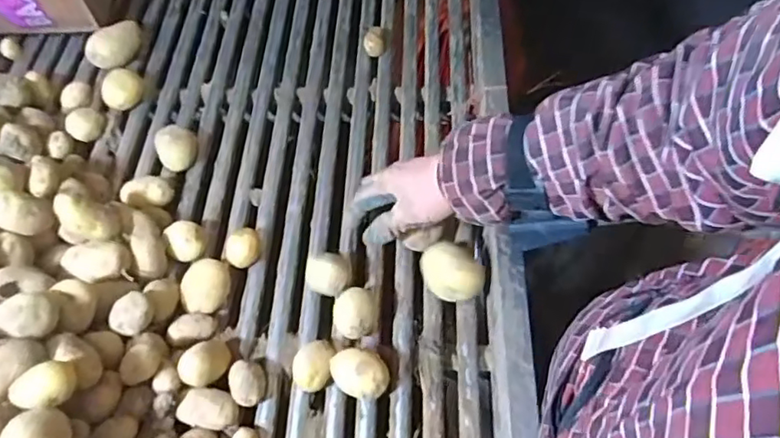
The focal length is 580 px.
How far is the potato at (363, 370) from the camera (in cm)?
52.8
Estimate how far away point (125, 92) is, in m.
0.696
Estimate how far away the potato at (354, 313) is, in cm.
55.7
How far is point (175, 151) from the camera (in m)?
0.654
